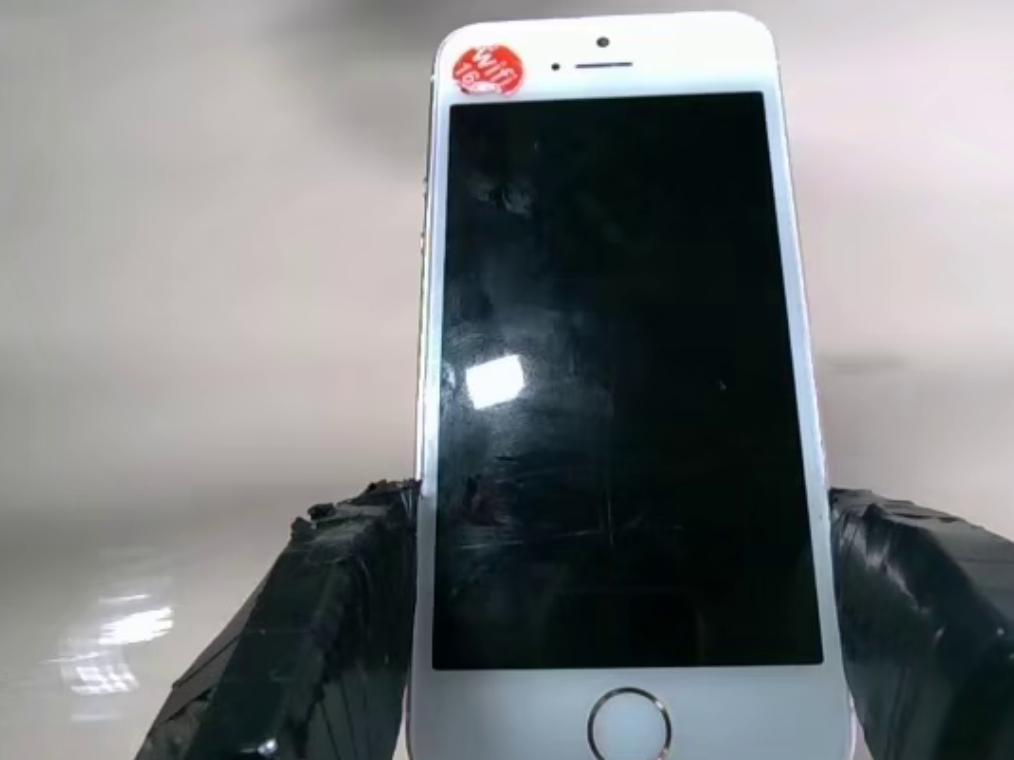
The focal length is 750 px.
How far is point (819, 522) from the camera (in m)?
0.096
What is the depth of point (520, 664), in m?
0.092
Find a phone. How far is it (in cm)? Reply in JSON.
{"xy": [626, 635], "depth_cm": 9.2}
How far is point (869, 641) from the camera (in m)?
0.083
